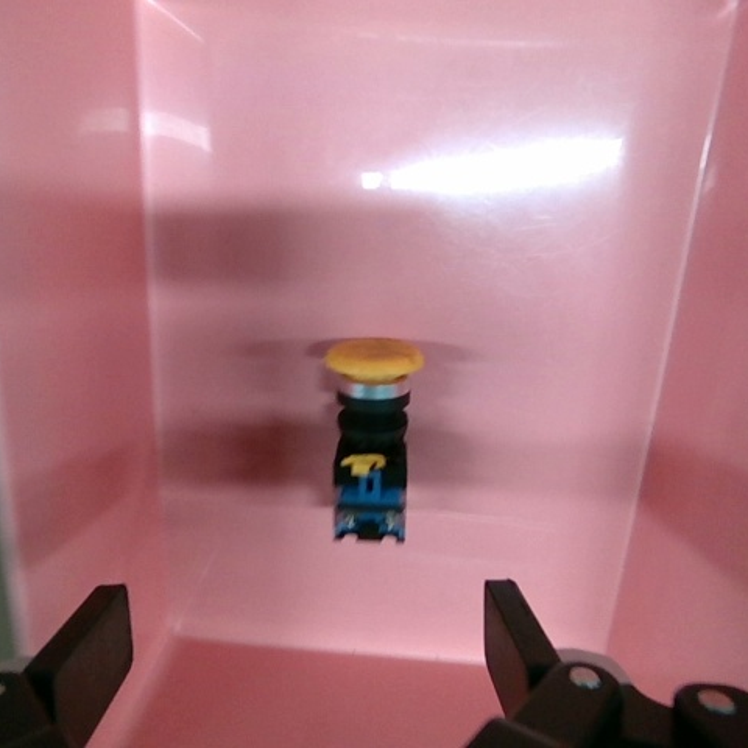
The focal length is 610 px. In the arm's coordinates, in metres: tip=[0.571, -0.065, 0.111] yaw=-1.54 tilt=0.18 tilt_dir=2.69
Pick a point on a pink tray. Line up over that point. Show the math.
Pink tray: at (578, 195)
Spot straight below the gripper: (334, 475)
Gap right in the image: about 0.093 m
Gap up in the image: about 0.106 m
Image right, in the arm's axes = (cos(yaw), sin(yaw)) = (cos(-1.54), sin(-1.54)) = (0.031, -1.000)
Image up, in the arm's axes = (-sin(yaw), cos(yaw)) = (1.000, 0.031)
Move = gap right * image right + gap up * image up = 0.093 * (0.031, -1.000) + 0.106 * (1.000, 0.031) = (0.109, -0.090) m
Goal = tip + move = (0.571, -0.065) + (0.109, -0.090) = (0.680, -0.155) m
Distance to move = sqrt(0.109^2 + (-0.090)^2) = 0.141 m
Already lined up (within 0.02 m)? 0.141 >= 0.02, so no
